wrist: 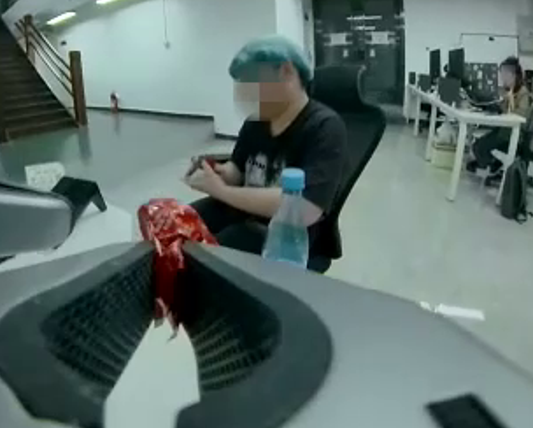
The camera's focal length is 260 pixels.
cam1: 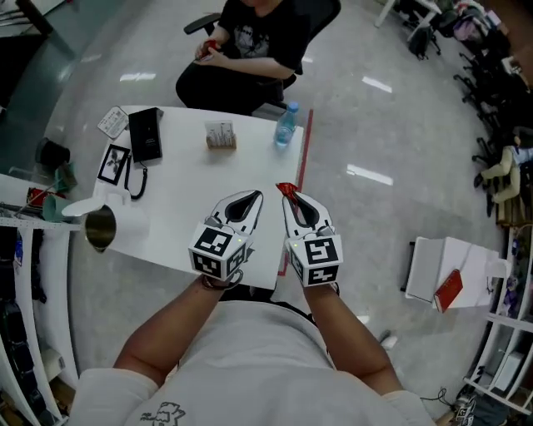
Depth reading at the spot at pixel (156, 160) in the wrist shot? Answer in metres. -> 2.9 m.
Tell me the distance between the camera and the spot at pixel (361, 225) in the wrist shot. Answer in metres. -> 2.3 m.
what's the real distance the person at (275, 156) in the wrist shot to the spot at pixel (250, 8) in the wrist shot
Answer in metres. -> 3.3 m.
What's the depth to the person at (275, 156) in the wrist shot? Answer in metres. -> 0.9 m.
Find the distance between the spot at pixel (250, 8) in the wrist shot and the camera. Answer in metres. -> 2.9 m.
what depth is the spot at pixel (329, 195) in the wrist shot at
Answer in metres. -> 0.8 m.
